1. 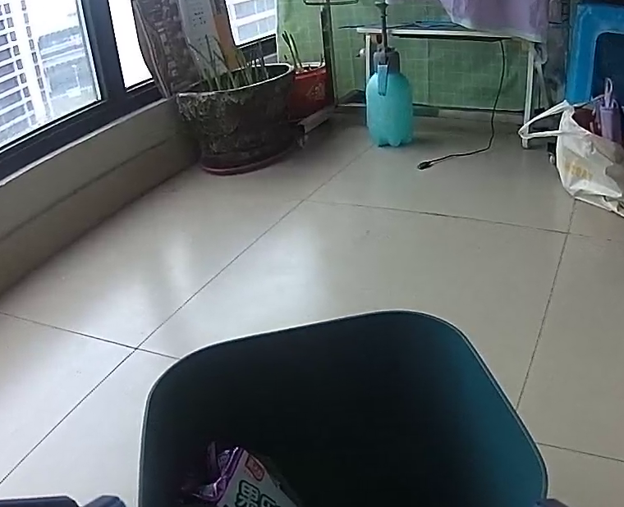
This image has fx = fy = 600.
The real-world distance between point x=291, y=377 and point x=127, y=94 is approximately 133 centimeters.
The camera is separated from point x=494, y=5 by 133 centimeters.
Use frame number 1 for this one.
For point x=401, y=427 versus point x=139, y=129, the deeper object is point x=139, y=129.
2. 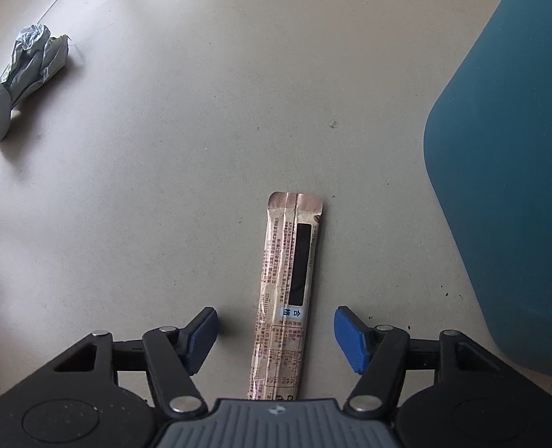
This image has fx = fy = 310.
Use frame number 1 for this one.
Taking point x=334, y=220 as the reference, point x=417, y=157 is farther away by 28 centimeters.
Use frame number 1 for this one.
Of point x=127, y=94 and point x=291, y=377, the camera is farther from point x=127, y=94.
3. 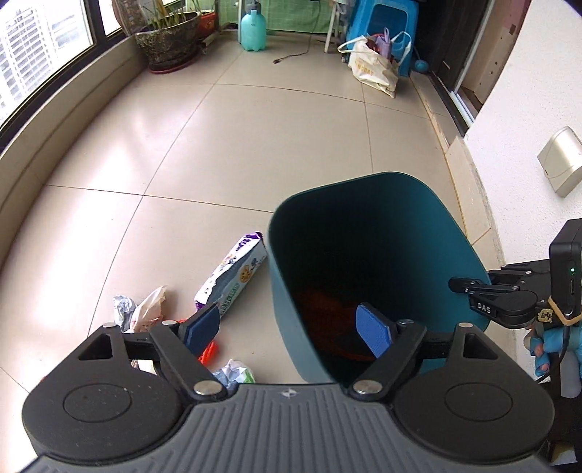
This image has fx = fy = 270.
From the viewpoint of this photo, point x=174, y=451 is 4 centimeters away.
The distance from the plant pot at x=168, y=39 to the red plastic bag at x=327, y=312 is 119 centimeters.
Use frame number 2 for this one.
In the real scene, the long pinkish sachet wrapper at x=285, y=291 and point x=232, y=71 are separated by 14 centimeters, point to point.
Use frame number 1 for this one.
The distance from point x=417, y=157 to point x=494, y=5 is 44 centimeters.
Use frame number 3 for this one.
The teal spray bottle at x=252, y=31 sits 99 centimeters from the camera.
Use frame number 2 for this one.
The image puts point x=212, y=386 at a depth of 14 centimeters.
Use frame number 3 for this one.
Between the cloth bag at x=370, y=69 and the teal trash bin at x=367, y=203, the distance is 88 centimeters.
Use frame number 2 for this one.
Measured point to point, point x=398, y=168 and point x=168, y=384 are 15 centimeters apart.
